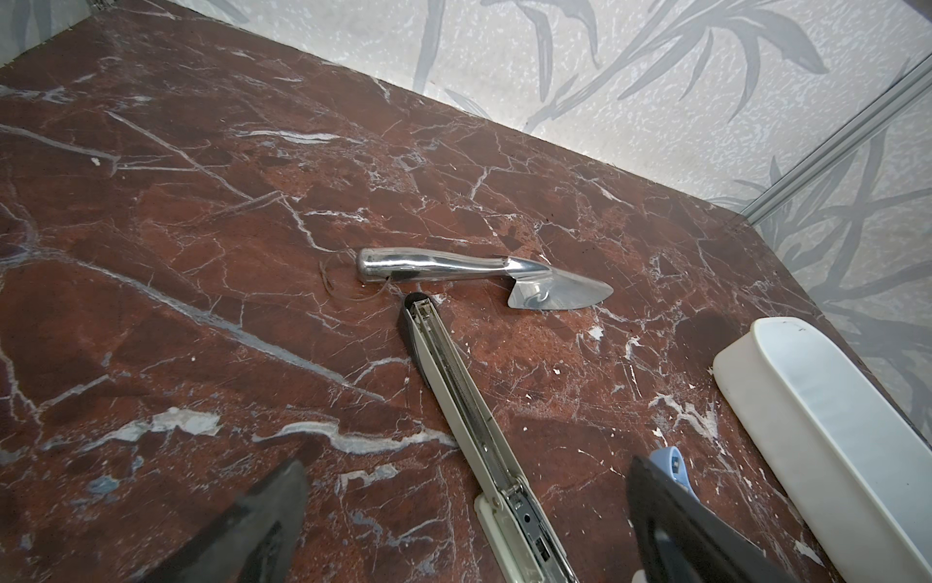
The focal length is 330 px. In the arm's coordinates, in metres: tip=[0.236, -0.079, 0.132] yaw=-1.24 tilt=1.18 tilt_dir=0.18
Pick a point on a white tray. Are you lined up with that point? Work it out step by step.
White tray: pixel (794, 420)
Where the gripper would land if lowered vertically: (379, 530)
Gap right in the image ≈ 0.364 m
Gap up in the image ≈ 0.084 m
Image right, in the arm's axes = (cos(yaw), sin(yaw)) = (cos(-1.24), sin(-1.24)) = (0.325, -0.946)
Image up, in the arm's axes = (-sin(yaw), cos(yaw)) = (0.946, 0.325)
Move = gap right * image right + gap up * image up = 0.364 * (0.325, -0.946) + 0.084 * (0.946, 0.325) = (0.198, -0.317) m
New position = tip + move = (0.236, -0.079) + (0.198, -0.317) = (0.434, -0.396) m
Distance to move = sqrt(0.198^2 + (-0.317)^2) = 0.374 m
Lined up (within 0.02 m)? 0.374 >= 0.02, so no
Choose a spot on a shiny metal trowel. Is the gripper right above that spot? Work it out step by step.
Shiny metal trowel: pixel (548, 288)
Where the gripper would land if lowered vertically: (379, 530)
Gap right in the image ≈ 0.136 m
Gap up in the image ≈ 0.191 m
Image right, in the arm's axes = (cos(yaw), sin(yaw)) = (cos(-1.24), sin(-1.24)) = (0.325, -0.946)
Image up, in the arm's axes = (-sin(yaw), cos(yaw)) = (0.946, 0.325)
Move = gap right * image right + gap up * image up = 0.136 * (0.325, -0.946) + 0.191 * (0.946, 0.325) = (0.225, -0.067) m
New position = tip + move = (0.236, -0.079) + (0.225, -0.067) = (0.461, -0.146) m
Distance to move = sqrt(0.225^2 + (-0.067)^2) = 0.235 m
Lined up (within 0.02 m)? 0.235 >= 0.02, so no
